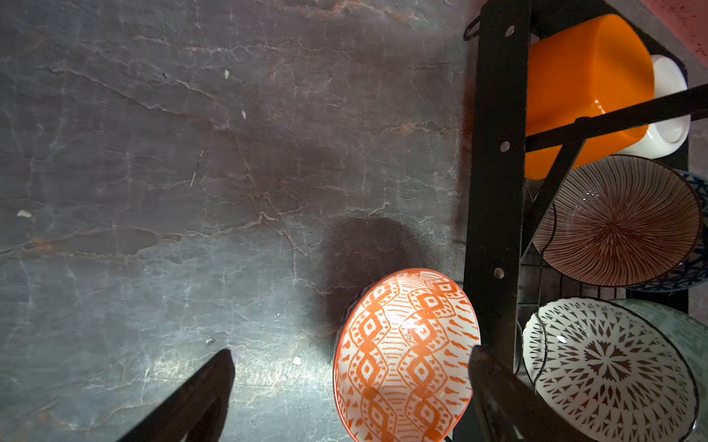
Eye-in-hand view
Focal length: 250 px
(1) If someone accidentally deleted half the image and the part of the dish rack @ (x=512, y=281) survived, which half went, left or right?
Solution: Left
(2) Of the two upright gridlines in a rule-of-thirds overlay, which one, left or right, is closer to the dish rack @ (x=512, y=281)?
Solution: Right
